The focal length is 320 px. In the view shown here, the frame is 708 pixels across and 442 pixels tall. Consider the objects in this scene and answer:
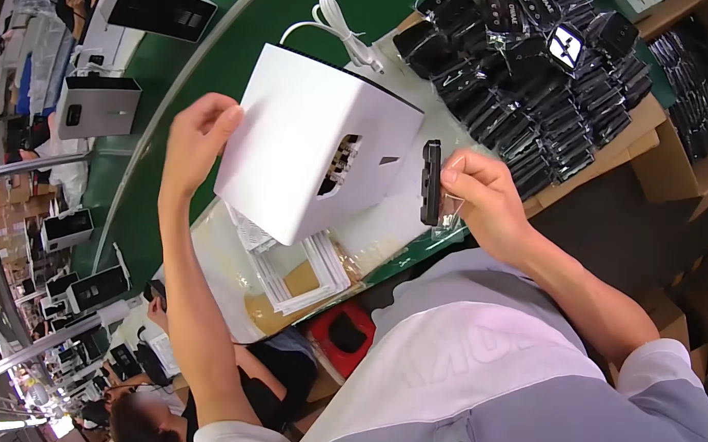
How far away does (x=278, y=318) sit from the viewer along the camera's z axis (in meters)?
0.830

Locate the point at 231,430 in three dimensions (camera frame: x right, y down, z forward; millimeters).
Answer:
(-127, 207, 247)

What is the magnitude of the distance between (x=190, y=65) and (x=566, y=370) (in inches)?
44.72

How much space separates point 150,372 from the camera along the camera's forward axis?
4.563 ft

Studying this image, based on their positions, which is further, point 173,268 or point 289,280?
point 289,280

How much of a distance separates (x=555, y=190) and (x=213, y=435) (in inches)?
25.42

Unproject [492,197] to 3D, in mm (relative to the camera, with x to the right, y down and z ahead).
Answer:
(124, -22, 265)

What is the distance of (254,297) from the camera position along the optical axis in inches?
34.82

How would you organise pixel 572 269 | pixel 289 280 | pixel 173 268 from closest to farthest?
pixel 572 269 → pixel 173 268 → pixel 289 280

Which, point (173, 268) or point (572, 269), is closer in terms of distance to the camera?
point (572, 269)

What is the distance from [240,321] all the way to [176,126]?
762mm

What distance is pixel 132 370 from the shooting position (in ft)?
4.913

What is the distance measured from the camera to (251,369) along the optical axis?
90.6 cm

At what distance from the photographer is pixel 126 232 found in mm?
1292

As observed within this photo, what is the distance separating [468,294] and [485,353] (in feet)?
0.470

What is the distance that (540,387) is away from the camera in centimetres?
16.2

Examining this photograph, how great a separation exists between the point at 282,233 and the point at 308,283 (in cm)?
44.6

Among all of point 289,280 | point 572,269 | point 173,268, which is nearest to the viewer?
point 572,269

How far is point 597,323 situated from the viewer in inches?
10.51

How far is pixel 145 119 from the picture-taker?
38.99 inches

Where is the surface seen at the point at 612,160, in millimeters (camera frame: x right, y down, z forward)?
(488, -120, 445)

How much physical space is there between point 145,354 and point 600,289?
193.9 centimetres
